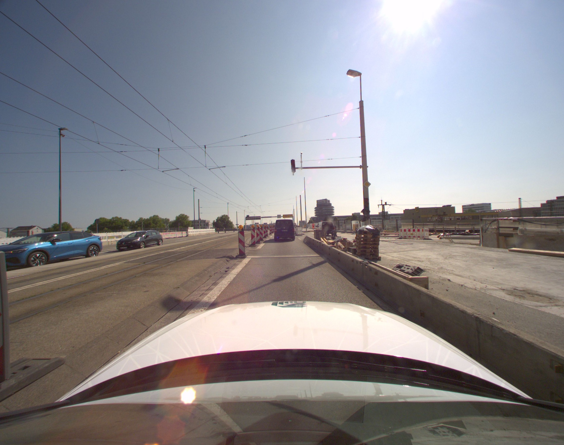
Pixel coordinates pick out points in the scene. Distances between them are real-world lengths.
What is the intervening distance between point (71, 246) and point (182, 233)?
31.8m

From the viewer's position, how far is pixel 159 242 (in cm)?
1911

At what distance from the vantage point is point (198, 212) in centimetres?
5857

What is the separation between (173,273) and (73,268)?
17.4ft

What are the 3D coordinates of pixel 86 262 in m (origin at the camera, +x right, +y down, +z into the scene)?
(-9.00, 1.84, 9.55)

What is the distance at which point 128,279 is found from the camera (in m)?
5.75

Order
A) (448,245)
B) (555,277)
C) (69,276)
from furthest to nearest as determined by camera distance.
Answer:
(448,245) → (69,276) → (555,277)

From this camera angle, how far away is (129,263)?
855 cm

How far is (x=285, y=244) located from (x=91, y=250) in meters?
11.6

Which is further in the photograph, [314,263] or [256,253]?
[256,253]

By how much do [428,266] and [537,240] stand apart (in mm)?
6485

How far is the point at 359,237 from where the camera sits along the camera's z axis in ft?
28.1

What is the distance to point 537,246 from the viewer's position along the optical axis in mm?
9384

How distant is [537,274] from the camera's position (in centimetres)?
570

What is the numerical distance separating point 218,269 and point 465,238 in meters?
24.0

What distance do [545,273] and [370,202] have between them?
8570 millimetres

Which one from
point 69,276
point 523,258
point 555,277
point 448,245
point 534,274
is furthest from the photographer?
point 448,245

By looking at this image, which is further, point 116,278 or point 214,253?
point 214,253

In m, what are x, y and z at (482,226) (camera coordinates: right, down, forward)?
(11.16, 0.28, 12.00)

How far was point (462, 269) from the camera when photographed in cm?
665

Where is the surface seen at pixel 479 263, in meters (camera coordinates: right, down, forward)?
(6.66, 1.45, 7.25)

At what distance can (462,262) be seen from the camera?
758 centimetres

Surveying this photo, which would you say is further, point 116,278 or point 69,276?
point 69,276
